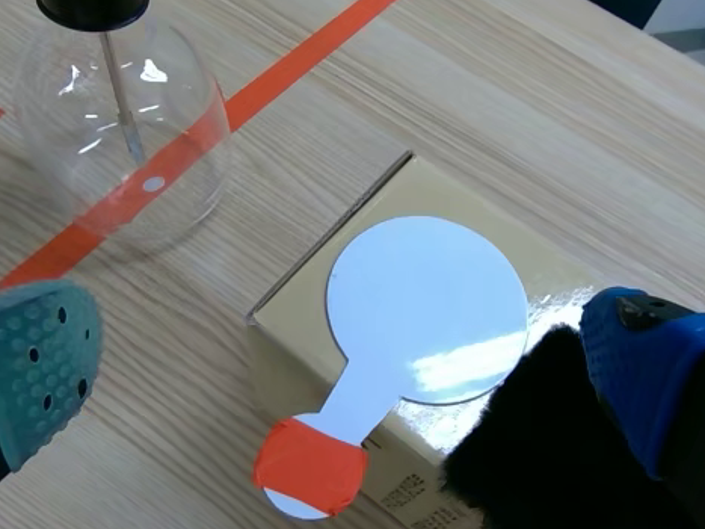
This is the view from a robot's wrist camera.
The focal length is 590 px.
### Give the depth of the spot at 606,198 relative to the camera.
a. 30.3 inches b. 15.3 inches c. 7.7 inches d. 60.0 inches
b

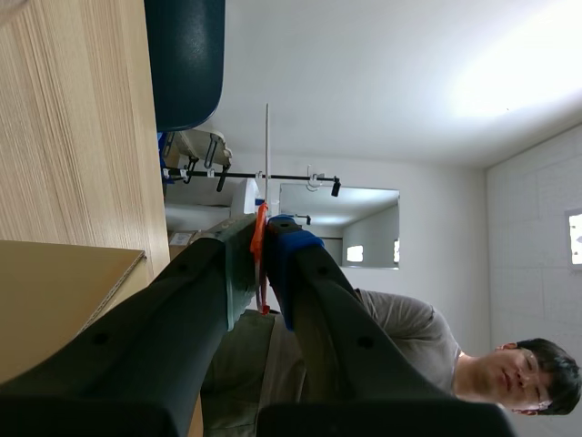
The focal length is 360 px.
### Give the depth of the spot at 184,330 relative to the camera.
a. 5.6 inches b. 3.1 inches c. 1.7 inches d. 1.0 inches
b

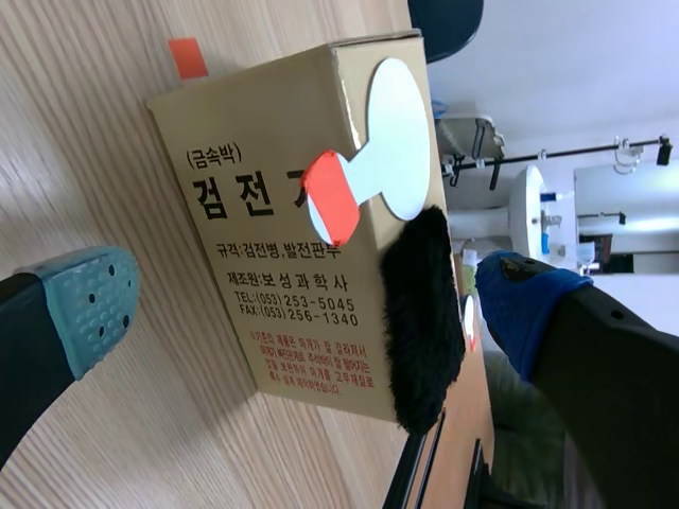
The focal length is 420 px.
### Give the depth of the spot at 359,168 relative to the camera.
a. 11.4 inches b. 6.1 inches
b

